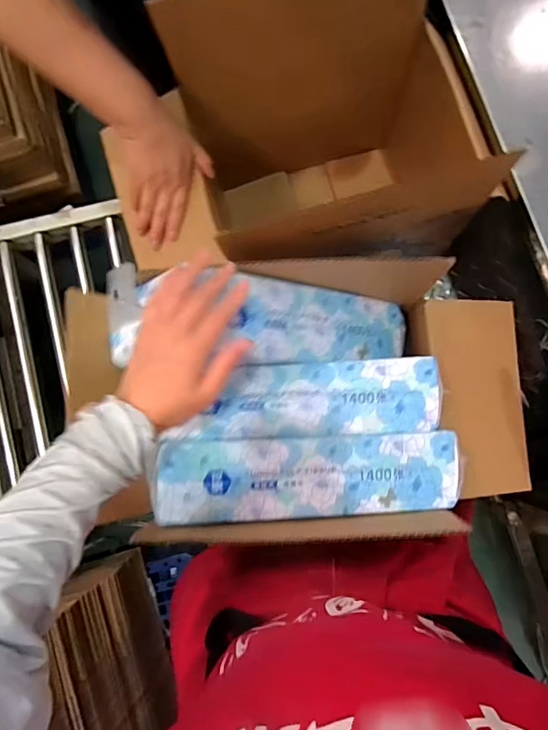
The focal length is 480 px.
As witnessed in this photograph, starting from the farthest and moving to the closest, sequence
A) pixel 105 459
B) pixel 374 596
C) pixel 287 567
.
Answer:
1. pixel 287 567
2. pixel 374 596
3. pixel 105 459

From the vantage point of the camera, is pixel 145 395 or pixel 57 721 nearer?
pixel 145 395

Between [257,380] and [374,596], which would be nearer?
[374,596]

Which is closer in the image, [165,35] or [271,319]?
[271,319]

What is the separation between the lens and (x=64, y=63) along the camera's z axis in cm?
54.1

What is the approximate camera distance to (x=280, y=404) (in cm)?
57.6

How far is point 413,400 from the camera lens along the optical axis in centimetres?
56.2

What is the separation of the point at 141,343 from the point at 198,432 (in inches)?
7.28

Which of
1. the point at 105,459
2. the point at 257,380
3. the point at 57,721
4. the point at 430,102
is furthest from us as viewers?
the point at 57,721

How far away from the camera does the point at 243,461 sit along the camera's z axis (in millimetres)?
530

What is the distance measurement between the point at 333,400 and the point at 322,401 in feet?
0.043

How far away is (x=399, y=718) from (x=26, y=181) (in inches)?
57.03

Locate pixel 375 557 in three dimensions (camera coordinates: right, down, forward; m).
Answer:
(0.112, 0.213, 0.519)

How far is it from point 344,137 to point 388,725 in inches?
33.96

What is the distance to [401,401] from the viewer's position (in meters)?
0.564

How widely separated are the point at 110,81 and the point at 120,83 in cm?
1.1

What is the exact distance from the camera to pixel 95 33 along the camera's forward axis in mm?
540

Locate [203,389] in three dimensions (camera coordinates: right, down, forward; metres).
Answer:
(-0.060, 0.022, 0.414)

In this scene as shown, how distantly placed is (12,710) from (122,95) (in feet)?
1.943

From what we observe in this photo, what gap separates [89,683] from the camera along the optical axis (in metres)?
0.861

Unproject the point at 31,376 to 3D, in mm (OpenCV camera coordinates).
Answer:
(-504, 26, 1019)

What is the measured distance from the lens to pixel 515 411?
637 millimetres

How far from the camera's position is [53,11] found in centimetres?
51.4
